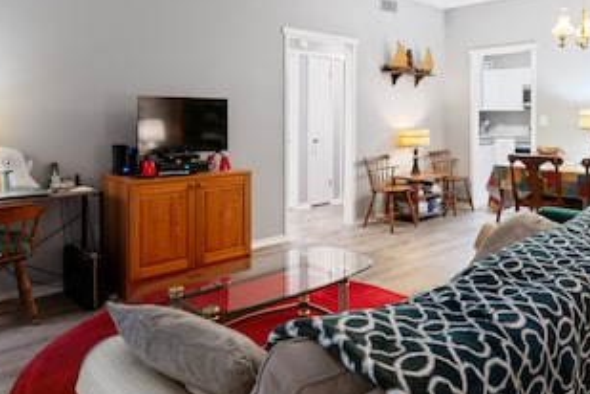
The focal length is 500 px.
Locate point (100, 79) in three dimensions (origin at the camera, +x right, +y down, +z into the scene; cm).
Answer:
(-147, -93, 390)

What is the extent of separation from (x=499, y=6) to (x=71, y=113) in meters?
5.15

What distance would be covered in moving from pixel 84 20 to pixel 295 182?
415 centimetres

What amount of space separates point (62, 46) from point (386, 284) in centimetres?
296

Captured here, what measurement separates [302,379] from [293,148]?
645cm

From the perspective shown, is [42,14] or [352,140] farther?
[352,140]

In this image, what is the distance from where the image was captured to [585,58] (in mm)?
5347

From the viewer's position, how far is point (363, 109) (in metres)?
5.87

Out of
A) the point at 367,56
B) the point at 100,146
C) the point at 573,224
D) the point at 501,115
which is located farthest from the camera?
the point at 501,115

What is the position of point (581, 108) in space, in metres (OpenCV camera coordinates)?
(3.33, -1.04, 5.46)

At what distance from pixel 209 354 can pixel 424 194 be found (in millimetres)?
5269

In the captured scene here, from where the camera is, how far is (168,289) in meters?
2.77

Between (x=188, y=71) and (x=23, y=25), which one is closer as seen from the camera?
(x=23, y=25)

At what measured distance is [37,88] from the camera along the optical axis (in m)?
3.63

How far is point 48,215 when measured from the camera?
380 cm

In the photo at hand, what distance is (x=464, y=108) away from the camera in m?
6.62

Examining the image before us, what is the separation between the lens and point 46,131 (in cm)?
371

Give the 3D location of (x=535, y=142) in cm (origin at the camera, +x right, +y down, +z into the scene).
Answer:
(298, -69, 592)

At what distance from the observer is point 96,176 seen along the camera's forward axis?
13.1 feet

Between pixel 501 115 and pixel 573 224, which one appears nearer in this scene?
pixel 573 224

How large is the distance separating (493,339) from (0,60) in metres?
3.61

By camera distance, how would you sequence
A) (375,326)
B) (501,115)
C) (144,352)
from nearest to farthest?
(375,326) → (144,352) → (501,115)

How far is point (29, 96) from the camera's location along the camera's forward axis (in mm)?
3611
